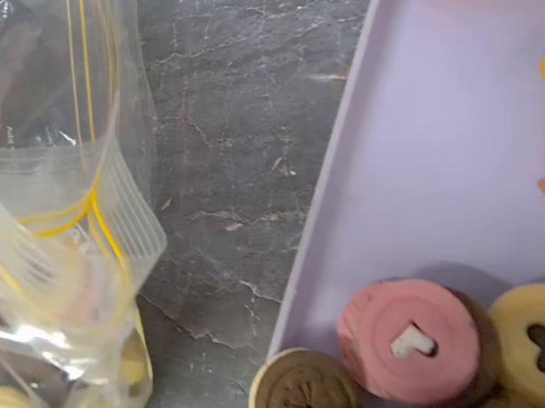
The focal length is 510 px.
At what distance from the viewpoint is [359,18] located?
204 millimetres

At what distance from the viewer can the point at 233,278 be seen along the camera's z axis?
0.191 meters

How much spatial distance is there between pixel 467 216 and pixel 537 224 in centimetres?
1.8

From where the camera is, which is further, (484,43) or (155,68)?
(155,68)

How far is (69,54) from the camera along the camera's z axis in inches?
8.28

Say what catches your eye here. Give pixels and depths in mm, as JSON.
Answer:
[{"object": "lilac tray", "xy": [453, 129], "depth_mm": 177}]

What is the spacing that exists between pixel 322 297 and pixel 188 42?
12.7cm

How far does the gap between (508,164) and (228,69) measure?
4.39 inches

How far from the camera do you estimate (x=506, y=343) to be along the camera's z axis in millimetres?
146

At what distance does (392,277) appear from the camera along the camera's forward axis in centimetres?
17.0

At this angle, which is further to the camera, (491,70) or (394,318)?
(491,70)

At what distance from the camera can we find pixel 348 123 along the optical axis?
18.1 cm

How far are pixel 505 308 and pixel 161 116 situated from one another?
0.488 ft

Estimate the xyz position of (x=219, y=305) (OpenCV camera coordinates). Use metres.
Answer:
(-0.021, 0.035, 0.189)

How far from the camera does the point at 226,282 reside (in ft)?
0.627

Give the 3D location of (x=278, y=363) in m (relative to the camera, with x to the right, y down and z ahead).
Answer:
(0.000, 0.043, 0.152)

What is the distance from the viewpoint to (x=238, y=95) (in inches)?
8.42

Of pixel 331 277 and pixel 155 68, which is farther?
pixel 155 68
